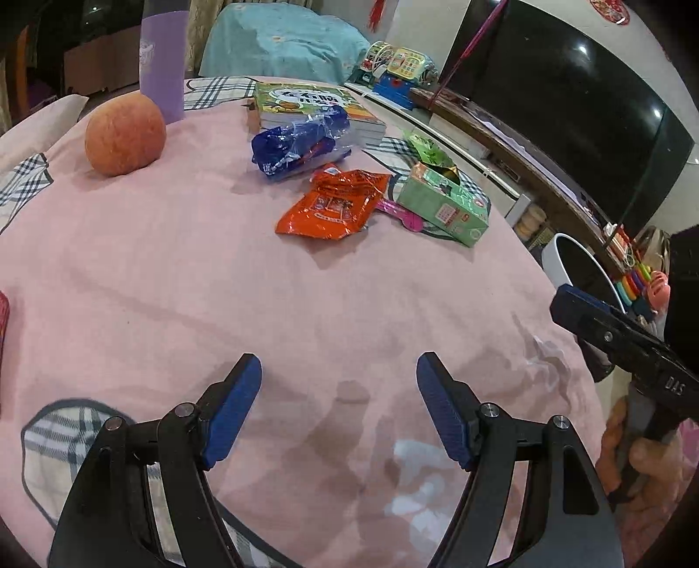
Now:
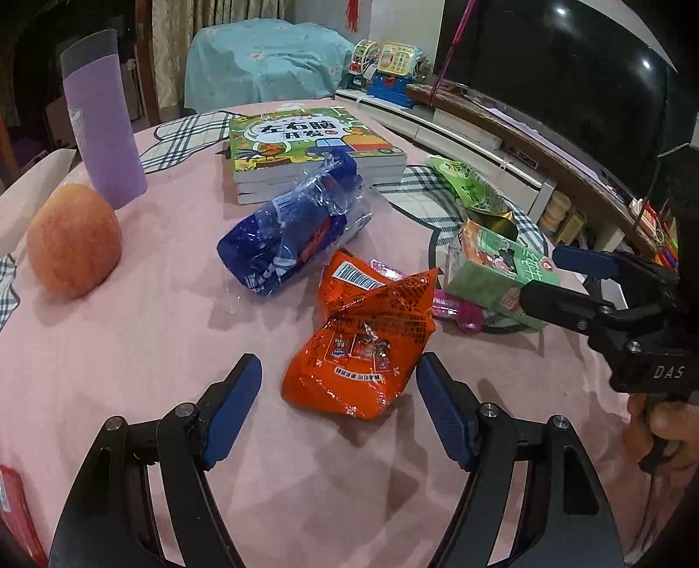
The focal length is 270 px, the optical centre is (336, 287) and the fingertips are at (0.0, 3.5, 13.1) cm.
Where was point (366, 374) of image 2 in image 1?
[335, 218]
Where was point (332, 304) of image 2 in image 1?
[320, 179]
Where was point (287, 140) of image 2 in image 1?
[301, 102]
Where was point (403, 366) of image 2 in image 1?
[359, 216]
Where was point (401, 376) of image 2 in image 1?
[358, 221]
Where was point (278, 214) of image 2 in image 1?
[294, 129]
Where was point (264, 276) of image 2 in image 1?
[277, 165]
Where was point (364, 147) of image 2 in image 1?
[355, 116]
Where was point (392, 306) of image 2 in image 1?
[358, 180]
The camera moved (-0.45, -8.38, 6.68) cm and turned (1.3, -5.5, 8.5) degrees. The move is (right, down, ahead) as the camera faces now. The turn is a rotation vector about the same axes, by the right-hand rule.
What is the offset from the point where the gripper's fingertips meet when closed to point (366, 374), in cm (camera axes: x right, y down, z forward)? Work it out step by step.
In image 1: (335, 218)
Lens distortion: small
With the camera's turn undone = (335, 218) rotated by (-1.3, 5.5, -8.5) degrees = (351, 223)
Parallax in y = 223 − 374 = -151 px
Pixels from centre = 223 − 287 = -64 px
Depth = (focal length × move down − pixels from centre × move ahead) ÷ parallax = (270 × (-8.38) − (-64) × 6.68) ÷ (-151) = (-2262.6 − (-427.52)) ÷ (-151) = -1835.08 ÷ (-151) = 12.2 cm
Right of the camera ≈ 1.4 cm
Down from the camera ≈ 4.1 cm
From the fingertips = (right, down, depth) − fingertips = (1.4, 4.1, 12.2) − (0.0, 3.5, 13.1) = (1.4, 0.6, -0.9) cm
Between the fingers? yes
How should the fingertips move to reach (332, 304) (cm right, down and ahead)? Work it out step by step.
In image 1: (320, 179)
Lens distortion: small
With the camera's turn undone = (320, 179) rotated by (-1.3, 5.5, -8.5) degrees = (331, 188)
Parallax in y = 188 − 304 = -116 px
Pixels from centre = 188 − 287 = -99 px
Depth = (focal length × move down − pixels from centre × move ahead) ÷ parallax = (270 × (-8.38) − (-99) × 6.68) ÷ (-116) = (-2262.6 − (-661.32)) ÷ (-116) = -1601.28 ÷ (-116) = 13.8 cm
Right of the camera = (x − centre x) × depth ÷ focal length = (332 − 336) × 13.8 ÷ 270 = -0.2 cm
Down from the camera = (y − centre y) × depth ÷ focal length = (304 − 287) × 13.8 ÷ 270 = 0.9 cm
From the fingertips = (right, down, depth) − fingertips = (-0.2, 0.9, 13.8) − (0.0, 3.5, 13.1) = (-0.2, -2.6, 0.7) cm
Between the fingers? no
